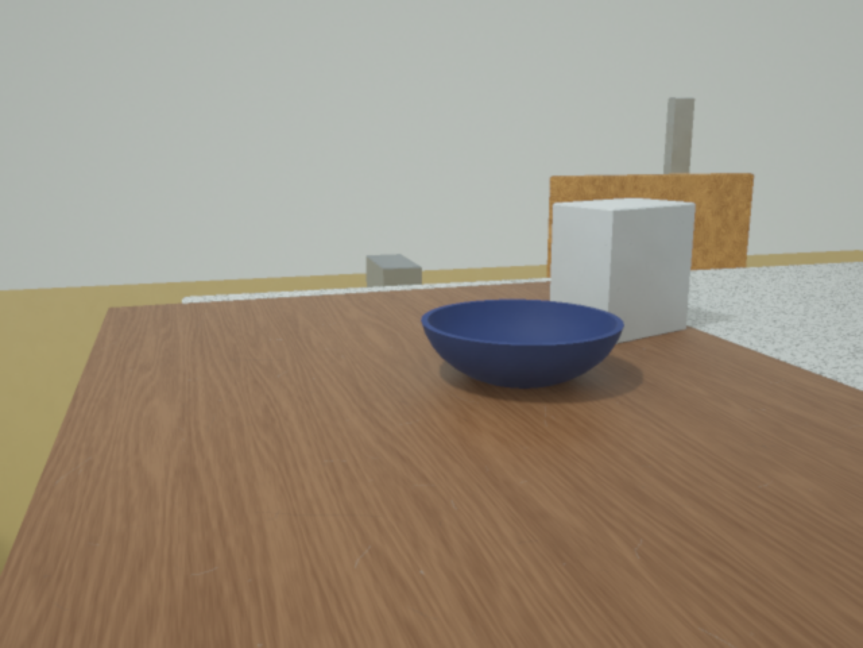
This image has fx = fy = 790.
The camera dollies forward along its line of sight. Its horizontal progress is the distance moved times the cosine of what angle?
Approx. 13 degrees
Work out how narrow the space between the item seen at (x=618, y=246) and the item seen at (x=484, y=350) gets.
Approx. 2.6 centimeters
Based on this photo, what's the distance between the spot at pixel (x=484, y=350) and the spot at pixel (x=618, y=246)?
Approx. 12.5 centimeters
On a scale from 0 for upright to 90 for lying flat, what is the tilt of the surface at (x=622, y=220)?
Approx. 0 degrees
